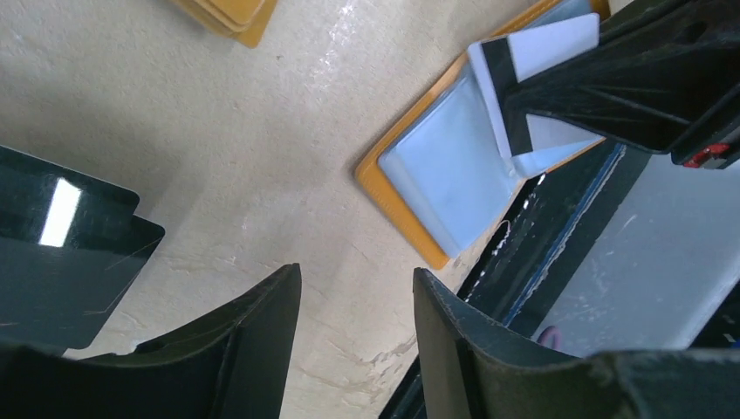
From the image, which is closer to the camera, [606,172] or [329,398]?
[329,398]

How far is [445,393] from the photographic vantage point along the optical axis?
8.0cm

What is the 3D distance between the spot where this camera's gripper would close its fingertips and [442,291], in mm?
46

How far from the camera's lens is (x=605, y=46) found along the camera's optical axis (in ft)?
0.517

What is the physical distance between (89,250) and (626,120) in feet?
0.757

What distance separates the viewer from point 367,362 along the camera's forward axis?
0.258 m

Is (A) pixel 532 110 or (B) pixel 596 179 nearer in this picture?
(A) pixel 532 110

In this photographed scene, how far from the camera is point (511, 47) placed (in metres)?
0.172

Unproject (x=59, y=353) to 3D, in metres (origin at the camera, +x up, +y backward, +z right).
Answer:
(-0.048, -0.128, -0.109)

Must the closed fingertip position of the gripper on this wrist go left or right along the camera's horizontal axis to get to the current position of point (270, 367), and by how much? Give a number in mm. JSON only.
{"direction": "left", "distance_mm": 21}

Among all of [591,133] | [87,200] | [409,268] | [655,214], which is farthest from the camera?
[655,214]

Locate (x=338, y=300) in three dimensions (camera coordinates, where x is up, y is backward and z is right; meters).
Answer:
(-0.052, -0.222, -0.022)

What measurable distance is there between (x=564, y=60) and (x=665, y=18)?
0.126 ft

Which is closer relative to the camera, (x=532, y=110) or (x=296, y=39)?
(x=296, y=39)

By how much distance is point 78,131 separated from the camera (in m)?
0.132

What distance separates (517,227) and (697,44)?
0.514ft

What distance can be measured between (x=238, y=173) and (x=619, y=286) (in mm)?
398

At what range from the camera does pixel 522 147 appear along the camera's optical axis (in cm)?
21.4

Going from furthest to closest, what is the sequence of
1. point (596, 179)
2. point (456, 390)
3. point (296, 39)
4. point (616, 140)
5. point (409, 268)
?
point (596, 179), point (409, 268), point (616, 140), point (296, 39), point (456, 390)

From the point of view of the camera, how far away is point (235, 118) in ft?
0.508

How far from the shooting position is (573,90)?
0.577ft

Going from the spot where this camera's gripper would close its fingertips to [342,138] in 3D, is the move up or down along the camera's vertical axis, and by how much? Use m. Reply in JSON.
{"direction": "up", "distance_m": 0.060}

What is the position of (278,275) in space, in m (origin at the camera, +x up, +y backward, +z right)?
(-0.021, -0.125, -0.032)

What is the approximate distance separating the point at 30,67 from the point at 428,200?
0.171 m

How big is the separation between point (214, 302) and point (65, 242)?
79 millimetres

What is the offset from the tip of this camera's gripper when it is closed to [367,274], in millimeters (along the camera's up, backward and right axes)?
(-13, -77, 3)

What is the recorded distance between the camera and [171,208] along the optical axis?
0.157 m
